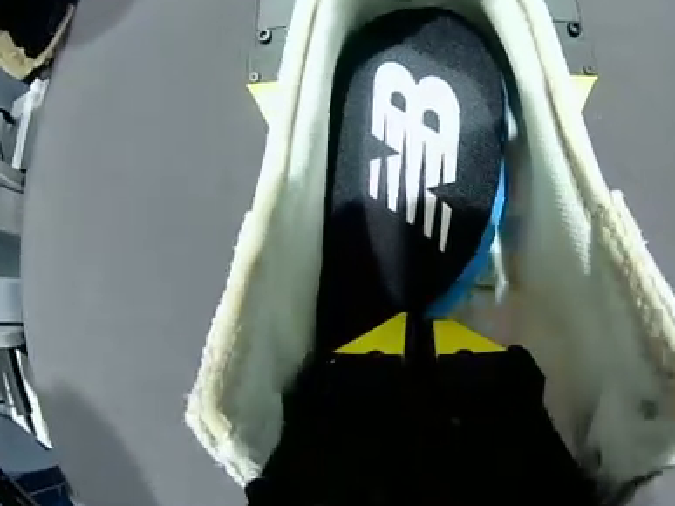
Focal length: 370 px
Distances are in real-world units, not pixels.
Say how far the point at (489,61) is from the point at (602,213). A rough figure will do.
Answer:
6 cm
Which sits closer to the camera, the point at (602,213) or the point at (356,81), in this frame?
Answer:
the point at (602,213)
distance camera the point at (489,61)
A rough figure will do.
Answer:
9 cm
How far away does the point at (164,46) sit from the point where this was shot? A rough figure will do.
Answer:
21 cm
From this vantage point, how far off is the point at (409,166)? A rough figure will do.
Answer:
10 cm
Which would the camera see as farther away: the point at (231,225) or the point at (454,102)?
Answer:
the point at (231,225)
How far does the point at (454,102) sit from the point at (231,225)? A rough figure will do.
Answer:
12 cm
Say how far the point at (409,166) is from the point at (356,81). A rough figure will do.
Answer:
3 cm
